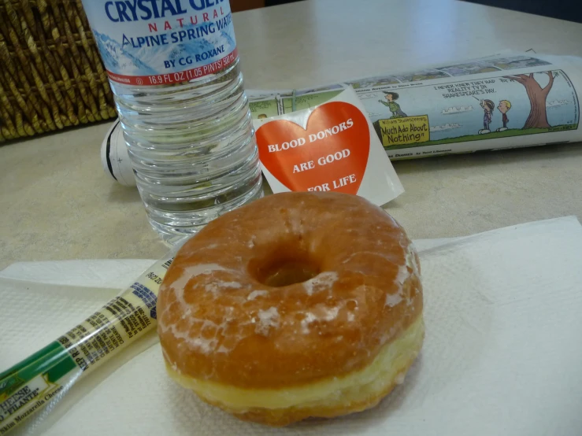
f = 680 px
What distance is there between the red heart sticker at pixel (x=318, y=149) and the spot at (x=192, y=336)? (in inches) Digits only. 5.7
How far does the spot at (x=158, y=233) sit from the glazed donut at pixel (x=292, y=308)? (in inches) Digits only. 5.2
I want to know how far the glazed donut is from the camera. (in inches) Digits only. 9.1
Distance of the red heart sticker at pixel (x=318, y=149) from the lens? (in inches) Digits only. 13.6
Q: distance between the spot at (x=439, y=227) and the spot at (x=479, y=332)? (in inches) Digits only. 3.1
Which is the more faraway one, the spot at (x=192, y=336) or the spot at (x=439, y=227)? spot at (x=439, y=227)
